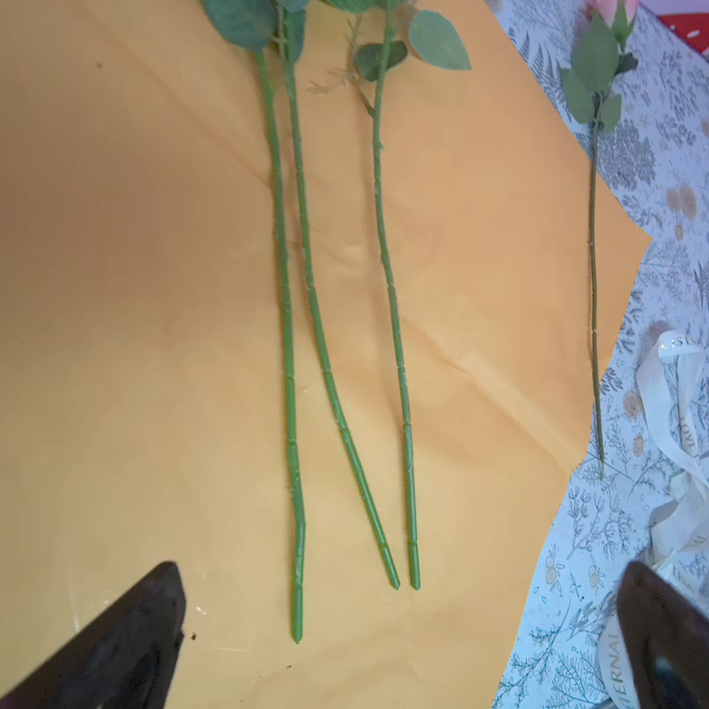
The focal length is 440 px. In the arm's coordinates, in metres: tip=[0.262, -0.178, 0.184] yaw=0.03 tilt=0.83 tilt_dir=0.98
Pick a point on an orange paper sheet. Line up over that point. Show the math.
Orange paper sheet: pixel (36, 438)
Where the gripper would land: (226, 485)
Error right in the image: about -0.083 m
Error up in the image: about 0.026 m
Image right, in the arm's axes = (cos(yaw), sin(yaw)) = (cos(0.03), sin(0.03)) = (1.000, 0.030)
Image up, in the arm's axes = (-sin(yaw), cos(yaw)) = (-0.030, 1.000)
Move = error right * image right + error up * image up = -0.083 * (1.000, 0.030) + 0.026 * (-0.030, 1.000) = (-0.084, 0.024) m
Target = tip + move = (0.262, -0.178) + (-0.084, 0.024) = (0.178, -0.154) m
Distance to move = sqrt((-0.084)^2 + 0.024^2) = 0.087 m
Lined up already (within 0.02 m)? 0.087 >= 0.02, so no
